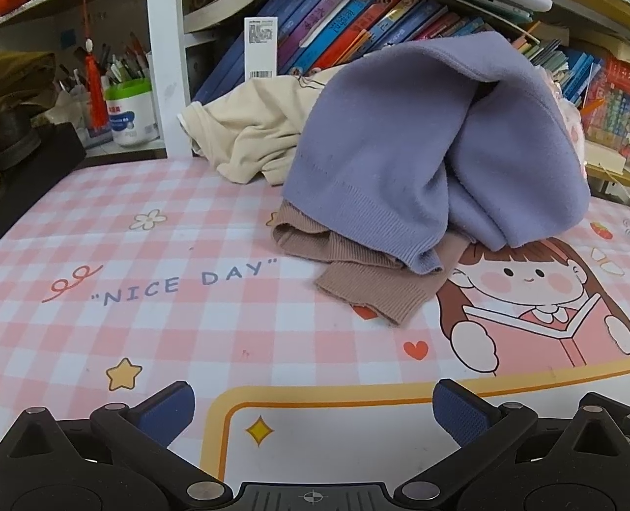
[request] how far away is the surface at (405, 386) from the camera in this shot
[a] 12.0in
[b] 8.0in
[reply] b
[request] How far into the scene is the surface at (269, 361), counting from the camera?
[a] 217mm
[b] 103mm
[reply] a
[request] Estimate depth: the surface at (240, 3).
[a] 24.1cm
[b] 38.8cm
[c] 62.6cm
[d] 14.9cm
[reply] b
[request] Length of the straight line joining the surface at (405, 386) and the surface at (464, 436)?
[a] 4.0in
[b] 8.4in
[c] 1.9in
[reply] a
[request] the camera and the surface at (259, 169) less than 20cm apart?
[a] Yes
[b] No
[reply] b
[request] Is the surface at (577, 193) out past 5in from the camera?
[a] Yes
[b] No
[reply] a
